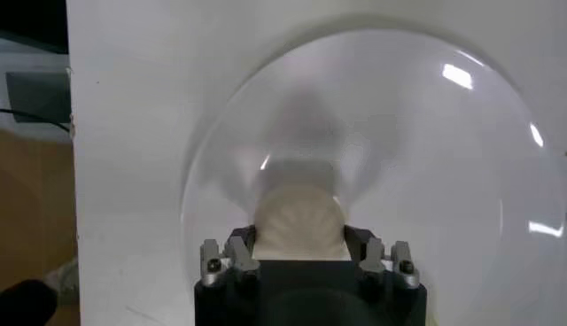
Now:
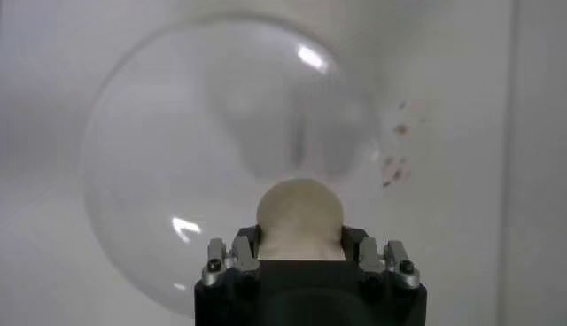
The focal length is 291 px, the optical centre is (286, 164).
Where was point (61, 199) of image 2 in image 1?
[157, 271]
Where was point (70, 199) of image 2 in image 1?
[167, 270]
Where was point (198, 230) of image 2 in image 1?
hidden
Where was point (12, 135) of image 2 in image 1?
[99, 197]
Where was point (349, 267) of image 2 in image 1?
on the gripper
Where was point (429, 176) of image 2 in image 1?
out of view
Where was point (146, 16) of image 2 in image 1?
[244, 37]
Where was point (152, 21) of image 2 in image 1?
[252, 43]
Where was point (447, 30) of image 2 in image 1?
out of view
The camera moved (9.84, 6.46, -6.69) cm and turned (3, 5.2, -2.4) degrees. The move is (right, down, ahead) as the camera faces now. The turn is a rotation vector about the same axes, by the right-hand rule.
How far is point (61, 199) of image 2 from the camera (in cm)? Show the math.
Match in image 1: (157, 271)
Lens distortion: small
Without the rotation = (157, 271) rotated by (-3, -5.2, 2.4) degrees = (116, 288)
Parallax in y = 288 - 199 = 89 px
Pixels from centre = 288 - 164 = 124 px
Depth = (focal length * move down - pixels from centre * move ahead) / parallax = (291 * 6.46 - 124 * (-6.69)) / 89 = (1879.86 - (-829.56)) / 89 = 2709.42 / 89 = 30.4 cm
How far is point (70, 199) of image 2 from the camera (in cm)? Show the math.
Match in image 1: (167, 270)
Lens distortion: small
Without the rotation = (167, 270) rotated by (-3, -5.2, 2.4) degrees = (127, 287)
Parallax in y = 287 - 199 = 88 px
Pixels from centre = 287 - 164 = 123 px
Depth = (focal length * move down - pixels from centre * move ahead) / parallax = (291 * 6.46 - 123 * (-6.69)) / 88 = (1879.86 - (-822.87)) / 88 = 2702.73 / 88 = 30.7 cm
